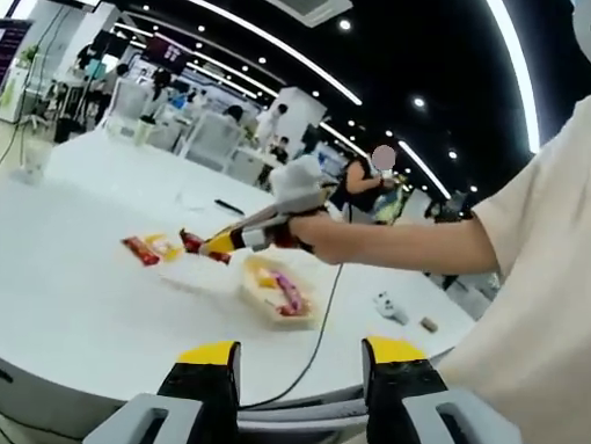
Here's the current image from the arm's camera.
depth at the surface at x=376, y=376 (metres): 0.072
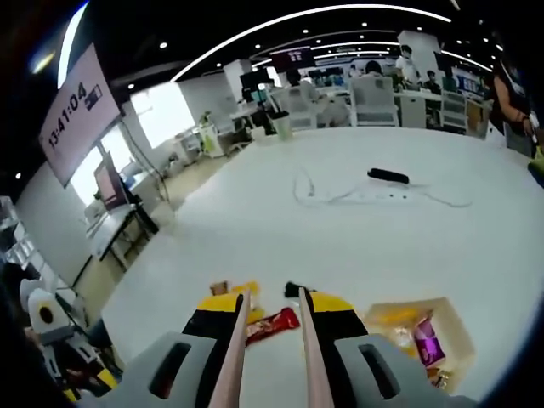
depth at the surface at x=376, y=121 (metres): 1.428
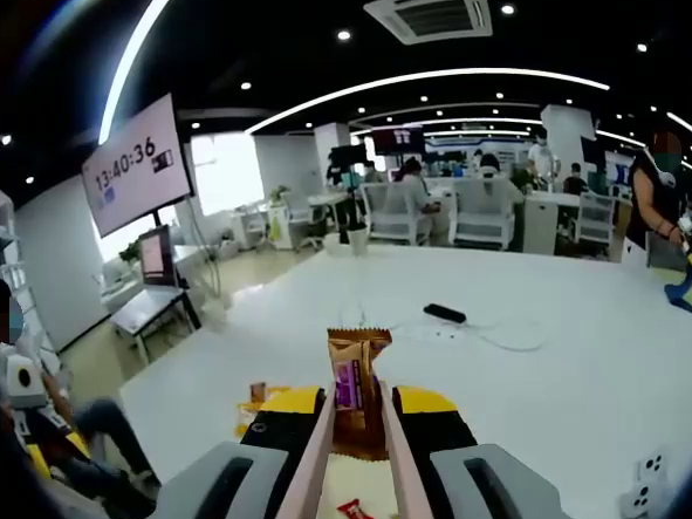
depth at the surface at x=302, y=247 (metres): 4.112
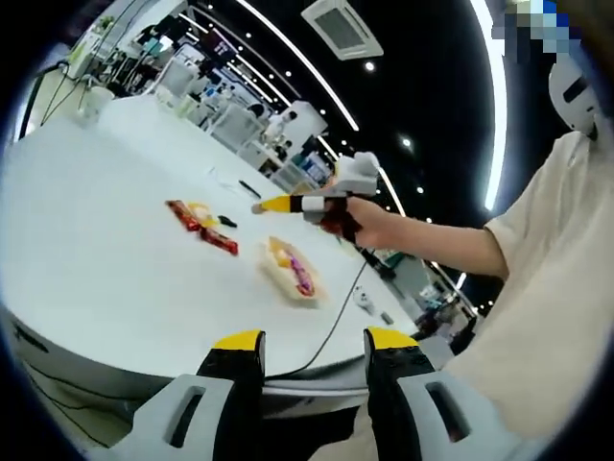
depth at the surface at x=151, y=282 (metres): 0.191
